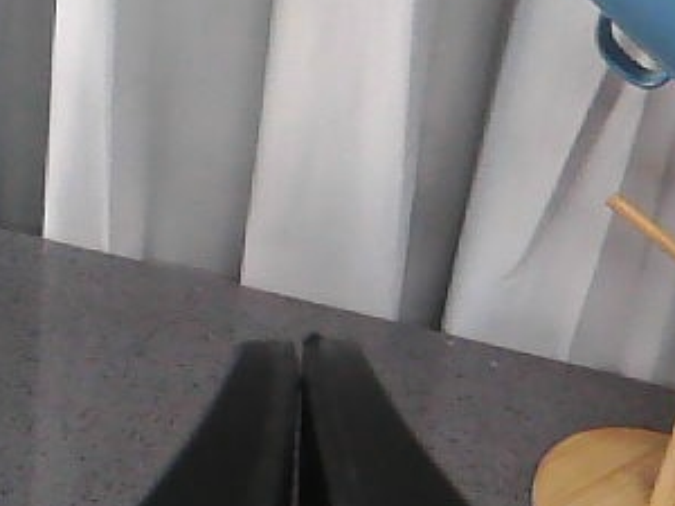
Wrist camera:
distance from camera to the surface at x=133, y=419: 59 centimeters.
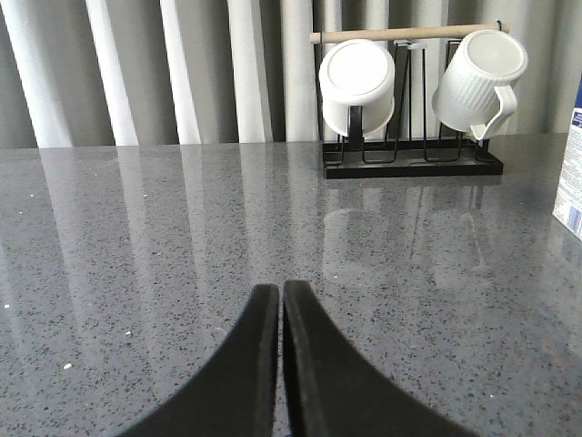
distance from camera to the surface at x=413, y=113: 71 centimeters.
